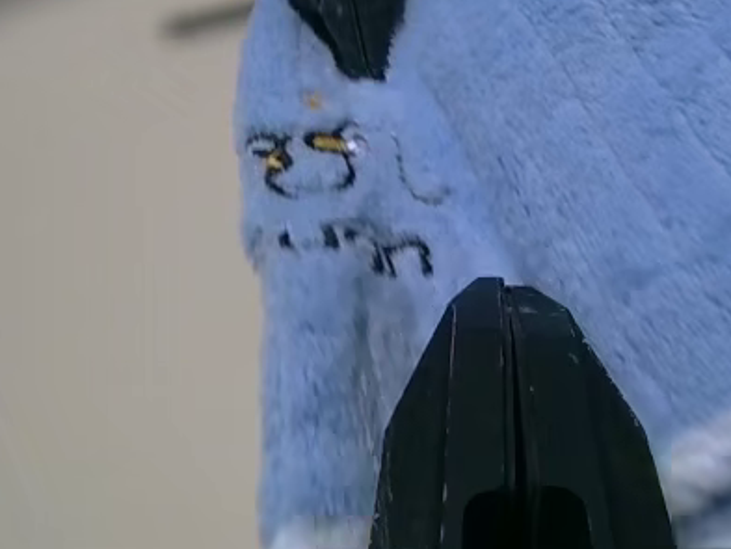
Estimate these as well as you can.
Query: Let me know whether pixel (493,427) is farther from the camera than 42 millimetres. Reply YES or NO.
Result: YES
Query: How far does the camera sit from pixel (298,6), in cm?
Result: 20.5 centimetres
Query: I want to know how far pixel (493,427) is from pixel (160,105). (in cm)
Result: 15.6 centimetres
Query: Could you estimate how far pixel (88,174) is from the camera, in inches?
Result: 7.6 inches
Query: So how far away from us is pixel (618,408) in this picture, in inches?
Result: 3.6 inches
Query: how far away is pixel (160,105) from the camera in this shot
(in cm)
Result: 20.9 centimetres
